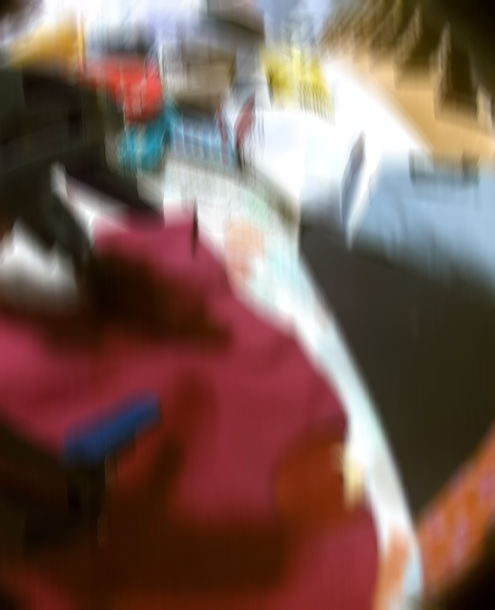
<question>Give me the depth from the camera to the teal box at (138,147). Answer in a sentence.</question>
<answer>I'd say 44.9 centimeters.</answer>
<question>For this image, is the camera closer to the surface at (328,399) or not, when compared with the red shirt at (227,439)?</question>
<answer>Nope.</answer>
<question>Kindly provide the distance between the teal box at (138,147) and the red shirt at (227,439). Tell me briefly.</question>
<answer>Close to 60.5 centimeters.</answer>
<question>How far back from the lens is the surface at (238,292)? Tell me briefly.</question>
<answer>27.8 centimeters, roughly.</answer>
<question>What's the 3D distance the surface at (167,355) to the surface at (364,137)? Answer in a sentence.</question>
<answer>That's roughly 81.8 centimeters.</answer>
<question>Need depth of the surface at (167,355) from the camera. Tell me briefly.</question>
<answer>Roughly 17.9 centimeters from the viewpoint.</answer>
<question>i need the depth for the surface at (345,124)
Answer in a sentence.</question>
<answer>It's 45.1 centimeters away.</answer>
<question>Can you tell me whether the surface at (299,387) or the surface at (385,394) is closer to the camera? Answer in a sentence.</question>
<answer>The surface at (299,387) is nearer the lens.</answer>
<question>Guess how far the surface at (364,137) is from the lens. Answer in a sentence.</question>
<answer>The depth is 50.0 centimeters.</answer>
